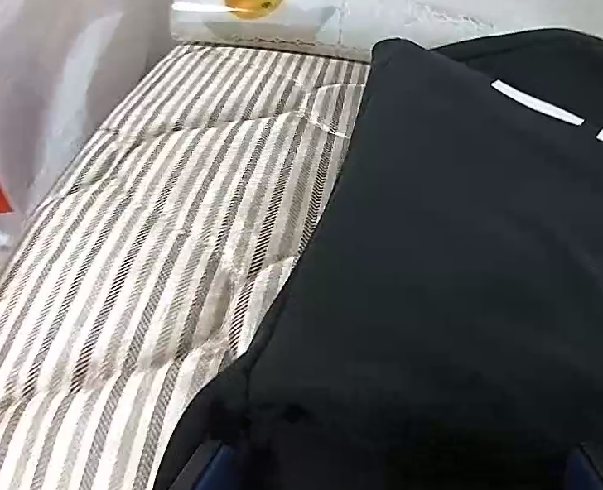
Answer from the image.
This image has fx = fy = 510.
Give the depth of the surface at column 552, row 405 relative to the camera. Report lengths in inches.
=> 5.0in
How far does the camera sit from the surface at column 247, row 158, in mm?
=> 231mm
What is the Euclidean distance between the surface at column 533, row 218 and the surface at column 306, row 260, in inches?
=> 3.6in
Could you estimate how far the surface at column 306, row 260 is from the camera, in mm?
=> 166mm
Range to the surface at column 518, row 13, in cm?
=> 32.3cm
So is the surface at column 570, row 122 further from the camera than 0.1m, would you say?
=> Yes
